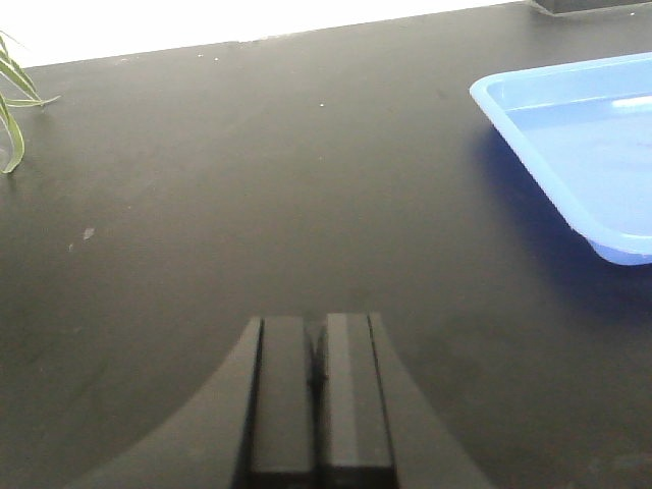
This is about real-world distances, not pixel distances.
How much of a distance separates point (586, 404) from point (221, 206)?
10.77 inches

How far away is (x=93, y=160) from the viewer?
49.0 centimetres

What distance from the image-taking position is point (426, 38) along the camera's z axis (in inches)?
26.10

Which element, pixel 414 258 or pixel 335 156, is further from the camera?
pixel 335 156

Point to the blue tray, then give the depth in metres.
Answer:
[571, 153], 0.387 metres

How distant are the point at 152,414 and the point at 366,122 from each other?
1.075 ft

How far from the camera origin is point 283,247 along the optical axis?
0.34m

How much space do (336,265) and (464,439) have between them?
132mm

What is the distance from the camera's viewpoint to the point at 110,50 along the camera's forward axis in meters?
0.79

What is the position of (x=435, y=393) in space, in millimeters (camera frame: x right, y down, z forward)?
(56, 79, 234)

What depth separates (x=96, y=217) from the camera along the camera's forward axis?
402 mm

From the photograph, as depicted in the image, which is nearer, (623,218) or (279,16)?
(623,218)

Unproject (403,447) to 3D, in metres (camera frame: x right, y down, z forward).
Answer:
(0.012, 0.032, 0.071)

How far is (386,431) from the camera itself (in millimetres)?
76

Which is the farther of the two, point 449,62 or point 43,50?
point 43,50

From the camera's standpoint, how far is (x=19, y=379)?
10.79 inches

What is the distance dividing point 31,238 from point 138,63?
422 mm

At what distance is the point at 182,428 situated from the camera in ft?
0.24
